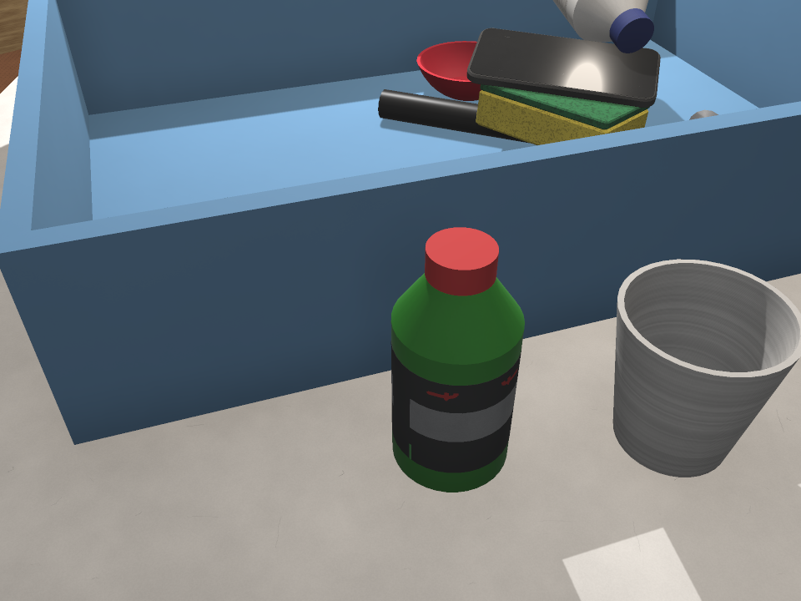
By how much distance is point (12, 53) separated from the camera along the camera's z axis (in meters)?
2.563

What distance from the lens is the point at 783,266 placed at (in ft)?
1.598

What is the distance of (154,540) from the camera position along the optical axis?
34.4 cm

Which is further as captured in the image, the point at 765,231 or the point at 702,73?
the point at 702,73

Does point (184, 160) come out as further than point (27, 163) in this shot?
Yes

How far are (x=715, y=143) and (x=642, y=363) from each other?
0.144 meters

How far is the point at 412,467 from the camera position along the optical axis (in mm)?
364

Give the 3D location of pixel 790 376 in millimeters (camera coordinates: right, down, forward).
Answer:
(219, 43, 424)

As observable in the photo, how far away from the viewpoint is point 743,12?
0.677 metres

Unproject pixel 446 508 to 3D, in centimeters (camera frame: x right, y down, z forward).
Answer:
(2.2, 9.8, 35.7)

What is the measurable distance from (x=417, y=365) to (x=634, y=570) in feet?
0.436

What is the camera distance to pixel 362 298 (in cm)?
38.9

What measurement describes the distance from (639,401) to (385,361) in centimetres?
14.0

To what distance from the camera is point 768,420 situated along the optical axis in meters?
0.399

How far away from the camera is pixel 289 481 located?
0.369 meters

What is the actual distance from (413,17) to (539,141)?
22.8 cm

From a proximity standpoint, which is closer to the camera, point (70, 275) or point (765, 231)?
point (70, 275)
